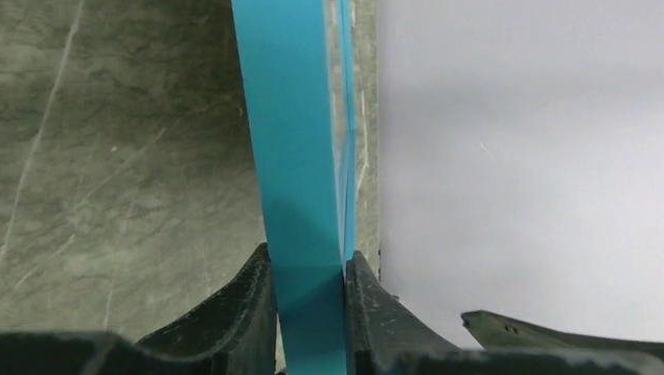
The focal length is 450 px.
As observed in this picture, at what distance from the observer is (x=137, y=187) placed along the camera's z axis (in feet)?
1.123

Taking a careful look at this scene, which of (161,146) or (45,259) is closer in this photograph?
(45,259)

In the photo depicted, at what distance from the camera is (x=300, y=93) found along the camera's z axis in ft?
0.358

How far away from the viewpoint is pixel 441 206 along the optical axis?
0.657 meters

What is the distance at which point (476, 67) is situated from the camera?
0.606 meters

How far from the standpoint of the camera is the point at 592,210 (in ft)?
1.791

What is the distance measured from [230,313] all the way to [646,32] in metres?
0.584

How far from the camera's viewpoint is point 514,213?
59.9 cm

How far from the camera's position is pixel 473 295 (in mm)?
645

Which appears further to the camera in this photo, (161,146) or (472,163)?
(472,163)

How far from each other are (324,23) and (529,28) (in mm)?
546

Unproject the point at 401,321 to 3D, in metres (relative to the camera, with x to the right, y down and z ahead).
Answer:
(0.013, 0.026, 0.086)

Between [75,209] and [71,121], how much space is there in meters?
0.059

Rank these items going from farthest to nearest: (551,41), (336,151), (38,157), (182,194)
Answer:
(551,41)
(182,194)
(38,157)
(336,151)

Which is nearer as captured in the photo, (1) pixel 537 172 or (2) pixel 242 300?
(2) pixel 242 300

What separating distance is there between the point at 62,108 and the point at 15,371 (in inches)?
12.27

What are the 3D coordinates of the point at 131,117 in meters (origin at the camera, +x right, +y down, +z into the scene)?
(-0.148, -0.052, 0.336)

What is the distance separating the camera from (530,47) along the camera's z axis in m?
0.566

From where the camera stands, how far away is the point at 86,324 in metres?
0.314

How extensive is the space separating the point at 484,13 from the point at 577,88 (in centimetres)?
15.4

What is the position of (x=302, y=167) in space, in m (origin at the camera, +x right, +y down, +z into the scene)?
(-0.007, -0.005, 0.116)

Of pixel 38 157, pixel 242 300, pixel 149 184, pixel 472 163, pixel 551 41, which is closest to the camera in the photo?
pixel 242 300

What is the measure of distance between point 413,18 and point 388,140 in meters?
0.177
